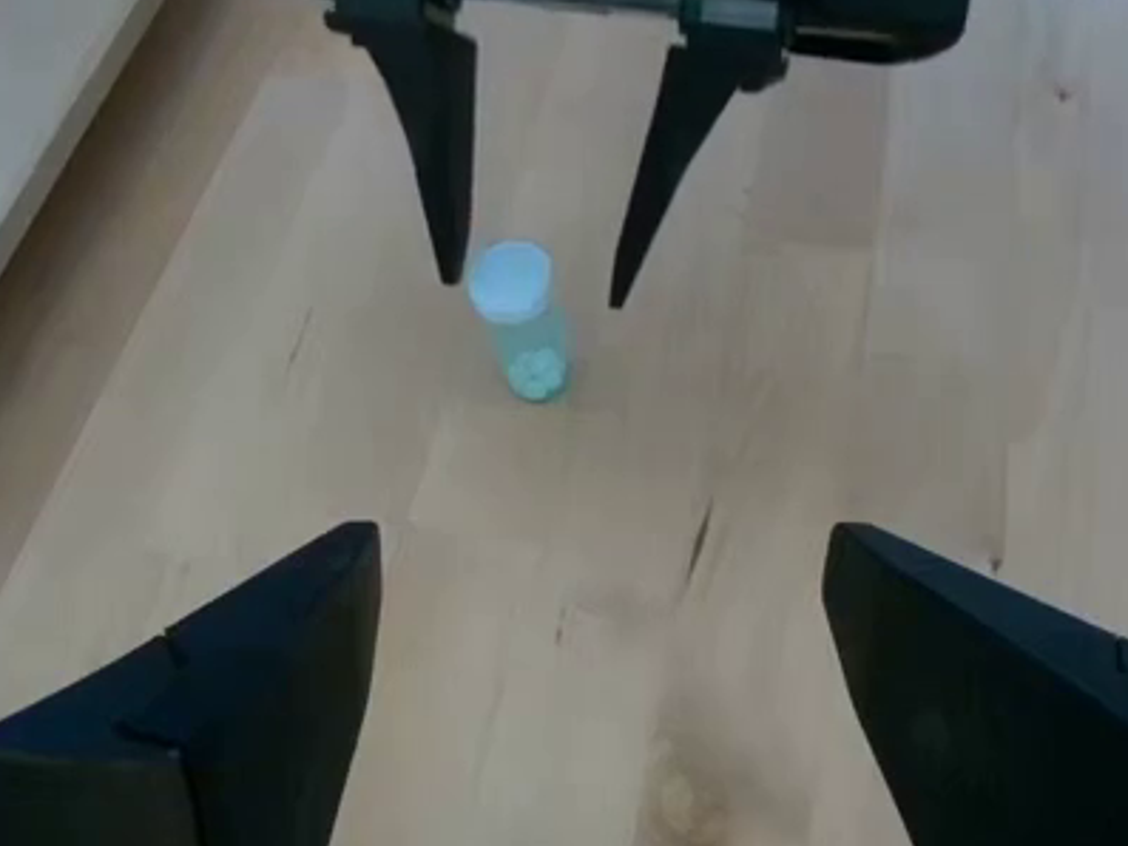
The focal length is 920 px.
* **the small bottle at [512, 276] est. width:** 24 mm
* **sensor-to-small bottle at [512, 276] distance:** 283 mm
